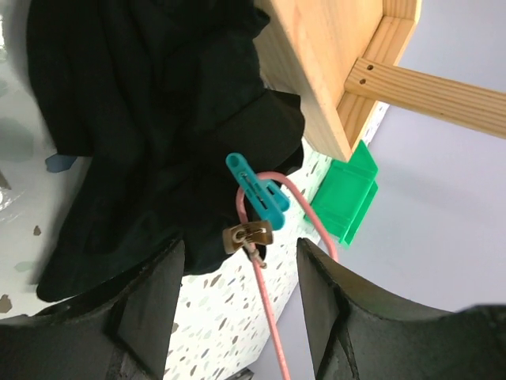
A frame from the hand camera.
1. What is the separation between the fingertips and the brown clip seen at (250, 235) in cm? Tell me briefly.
1.7 cm in a straight line.
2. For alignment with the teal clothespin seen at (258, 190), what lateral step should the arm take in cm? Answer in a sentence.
It's 0.9 cm to the right.
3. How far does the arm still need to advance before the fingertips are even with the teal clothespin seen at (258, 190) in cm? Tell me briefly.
3.0 cm in the pointing direction.
